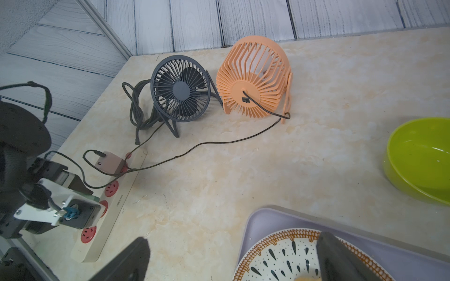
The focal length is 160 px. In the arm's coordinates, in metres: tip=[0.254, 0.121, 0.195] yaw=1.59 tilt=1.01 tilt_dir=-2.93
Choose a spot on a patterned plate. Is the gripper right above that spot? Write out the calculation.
Patterned plate: pixel (279, 258)
Going straight down, the gripper lands at: (259, 245)
Error right in the image ≈ 0.025 m
Error up in the image ≈ -0.014 m
Image right, in the arm's axes = (cos(yaw), sin(yaw)) = (cos(1.59), sin(1.59)) = (-0.019, 1.000)
Image up, in the arm's axes = (-sin(yaw), cos(yaw)) = (-1.000, -0.019)
Move = error right × image right + error up × image up = 0.025 × (-0.019, 1.000) + (-0.014) × (-1.000, -0.019) = (0.014, 0.025) m
Goal = tip + move = (0.254, 0.121) + (0.014, 0.025) = (0.268, 0.146) m
Distance to move = √(0.014² + 0.025²) = 0.029 m
Lined up (within 0.02 m)? 0.029 ≥ 0.02, so no
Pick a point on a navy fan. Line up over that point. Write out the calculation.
Navy fan: pixel (180, 88)
Going straight down, the gripper lands at: (259, 245)
Error right in the image ≈ -0.137 m
Error up in the image ≈ 0.281 m
Image right, in the arm's axes = (cos(yaw), sin(yaw)) = (cos(1.59), sin(1.59)) = (-0.019, 1.000)
Image up, in the arm's axes = (-sin(yaw), cos(yaw)) = (-1.000, -0.019)
Move = error right × image right + error up × image up = -0.137 × (-0.019, 1.000) + 0.281 × (-1.000, -0.019) = (-0.278, -0.142) m
Goal = tip + move = (0.254, 0.121) + (-0.278, -0.142) = (-0.024, -0.021) m
Distance to move = √((-0.278)² + (-0.142)²) = 0.312 m
Lined up before the move (within 0.02 m)? 0.312 ≥ 0.02, so no
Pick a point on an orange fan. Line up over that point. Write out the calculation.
Orange fan: pixel (253, 77)
Going straight down, the gripper lands at: (259, 245)
Error right in the image ≈ 0.023 m (measured parallel to the ground, though from here the point appears left of the landing spot)
Error up in the image ≈ 0.249 m
Image right, in the arm's axes = (cos(yaw), sin(yaw)) = (cos(1.59), sin(1.59)) = (-0.019, 1.000)
Image up, in the arm's axes = (-sin(yaw), cos(yaw)) = (-1.000, -0.019)
Move = error right × image right + error up × image up = 0.023 × (-0.019, 1.000) + 0.249 × (-1.000, -0.019) = (-0.249, 0.018) m
Goal = tip + move = (0.254, 0.121) + (-0.249, 0.018) = (0.005, 0.139) m
Distance to move = √((-0.249)² + 0.018²) = 0.250 m
Lined up before the move (within 0.02 m)? 0.250 ≥ 0.02, so no
